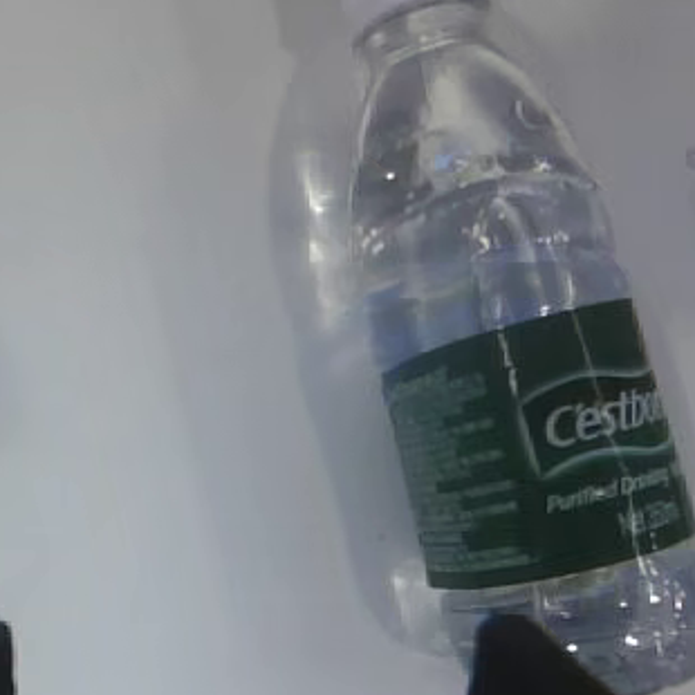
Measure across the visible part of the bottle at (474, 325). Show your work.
Real size ≈ 5.7 cm
Endpoints: (374, 356), (626, 281)
Size in pixels = √((626 - 374)² + (356 - 281)²) = 263 px
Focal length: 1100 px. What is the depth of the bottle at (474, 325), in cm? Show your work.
Depth = focal length × real size / size in pixels = 1100 × 5.7 / 263 = 23.8 cm
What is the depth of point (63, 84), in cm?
29.6
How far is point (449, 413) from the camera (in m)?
0.239
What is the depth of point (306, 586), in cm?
28.8
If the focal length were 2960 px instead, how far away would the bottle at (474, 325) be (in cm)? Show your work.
Depth = focal length × real size / size in pixels = 2960 × 5.7 / 263 = 64.2 cm
